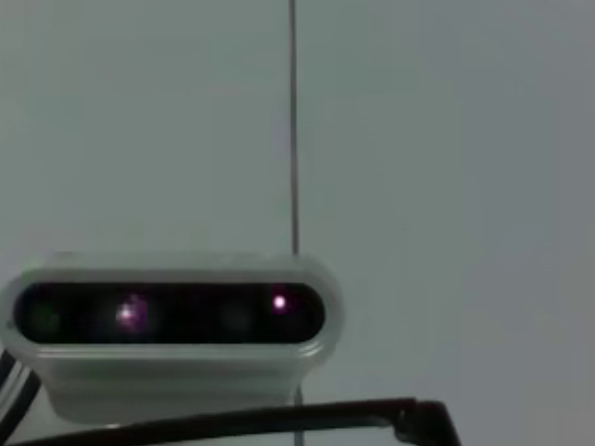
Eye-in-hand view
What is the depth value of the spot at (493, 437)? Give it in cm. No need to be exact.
75
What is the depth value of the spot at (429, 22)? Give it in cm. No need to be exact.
73
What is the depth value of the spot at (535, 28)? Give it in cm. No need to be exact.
74
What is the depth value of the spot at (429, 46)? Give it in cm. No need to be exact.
73
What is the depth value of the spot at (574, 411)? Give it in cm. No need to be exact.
76
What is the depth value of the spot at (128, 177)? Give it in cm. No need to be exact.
71
